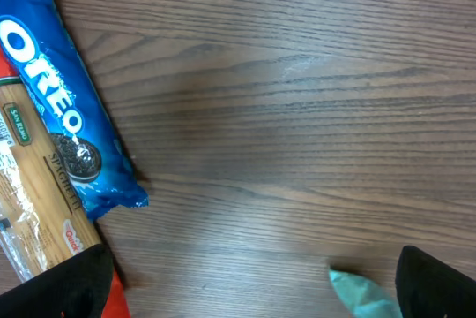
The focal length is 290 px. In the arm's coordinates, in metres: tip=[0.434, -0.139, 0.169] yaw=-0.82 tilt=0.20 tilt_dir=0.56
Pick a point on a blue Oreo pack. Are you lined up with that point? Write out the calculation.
Blue Oreo pack: pixel (34, 40)
Spot straight below the gripper: (242, 146)
Error right in the image ≈ -0.151 m
Error up in the image ≈ 0.086 m
Image right, in the arm's axes = (cos(yaw), sin(yaw)) = (cos(-0.82), sin(-0.82)) = (0.682, -0.731)
Image up, in the arm's axes = (-sin(yaw), cos(yaw)) = (0.731, 0.682)
Move = error right × image right + error up × image up = -0.151 × (0.682, -0.731) + 0.086 × (0.731, 0.682) = (-0.040, 0.169) m
New position = tip + move = (0.434, -0.139) + (-0.040, 0.169) = (0.394, 0.030) m
Length of the move = √((-0.040)² + 0.169²) = 0.174 m
Lined up (within 0.02 m)? 0.174 ≥ 0.02, so no
